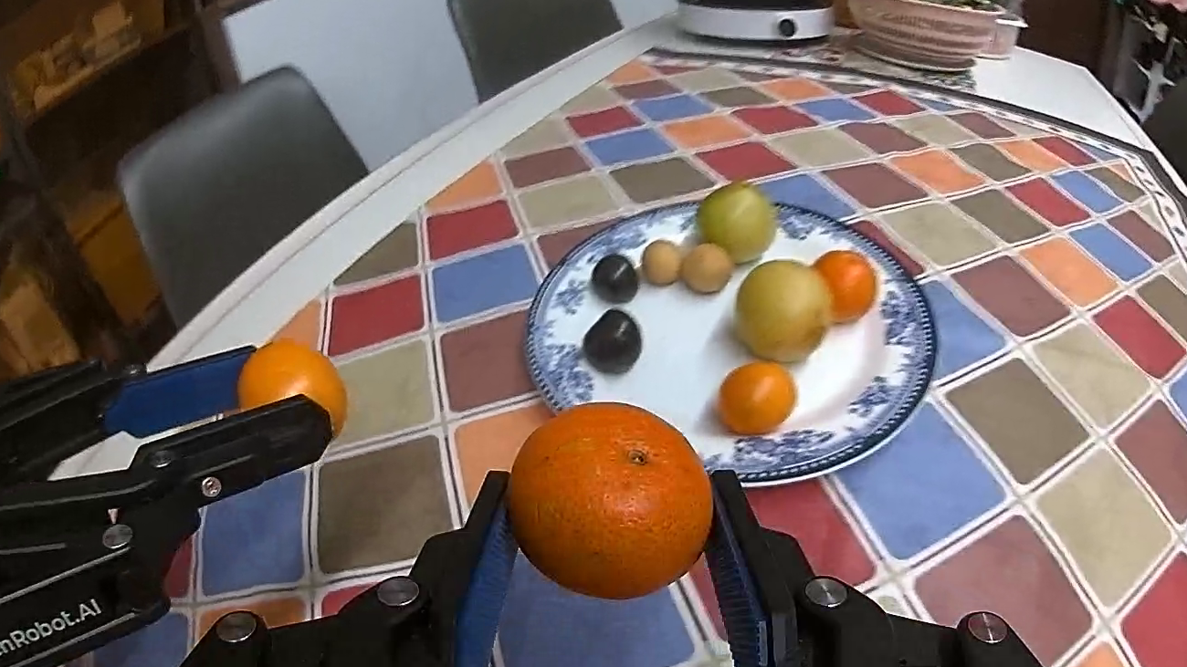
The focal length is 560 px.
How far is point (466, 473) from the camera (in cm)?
25.1
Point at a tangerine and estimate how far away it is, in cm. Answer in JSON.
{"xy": [847, 272], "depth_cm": 27.5}
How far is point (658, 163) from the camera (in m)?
0.459
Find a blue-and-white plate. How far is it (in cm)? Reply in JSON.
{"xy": [867, 375], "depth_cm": 25.5}
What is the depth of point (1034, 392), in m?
0.237
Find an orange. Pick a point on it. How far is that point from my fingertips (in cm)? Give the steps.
Where the fingertips would meet: pixel (614, 489), depth ≈ 12.9 cm
Orange: pixel (609, 498), depth ≈ 9.9 cm
Ahead = object depth - fingertip depth = 9.9 - 12.9 = -3.0 cm
Right of the fingertips ≈ -0.1 cm
Down from the fingertips ≈ -0.7 cm
Distance = √(ahead² + right² + down²) = √((-3.0)² + (-0.1)² + (-0.7)²) = 3.1 cm
